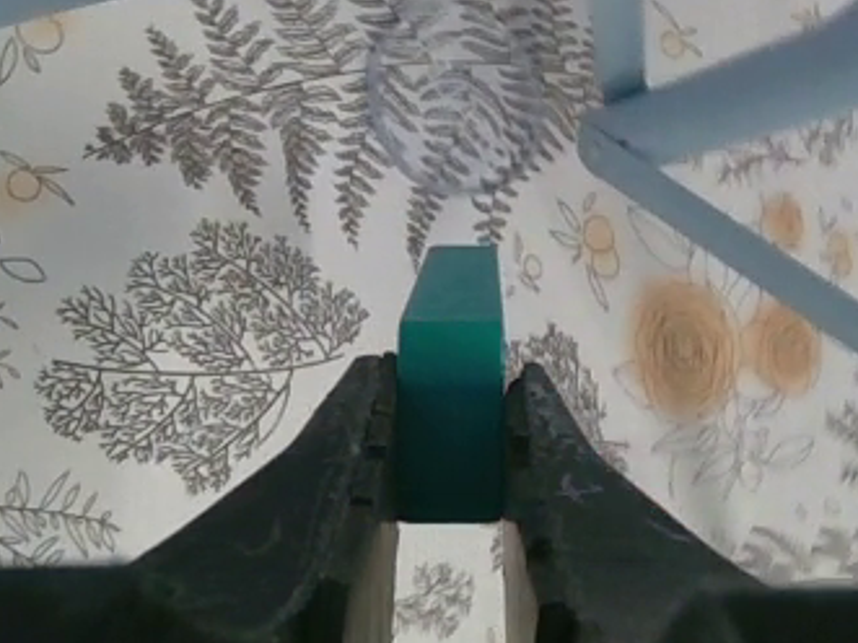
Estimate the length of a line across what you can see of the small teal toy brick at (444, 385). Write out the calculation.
Real size ≈ 1.3 cm
Edges: (397, 385), (504, 385)
Size in pixels = 504 - 397 = 107 px
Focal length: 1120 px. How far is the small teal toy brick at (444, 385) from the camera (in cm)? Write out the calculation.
Depth = focal length × real size / size in pixels = 1120 × 1.3 / 107 = 13.6 cm
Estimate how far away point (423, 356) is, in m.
0.14
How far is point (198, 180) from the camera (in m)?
0.25
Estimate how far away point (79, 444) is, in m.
0.23
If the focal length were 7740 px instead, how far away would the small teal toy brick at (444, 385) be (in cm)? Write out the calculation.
Depth = focal length × real size / size in pixels = 7740 × 1.3 / 107 = 94.0 cm
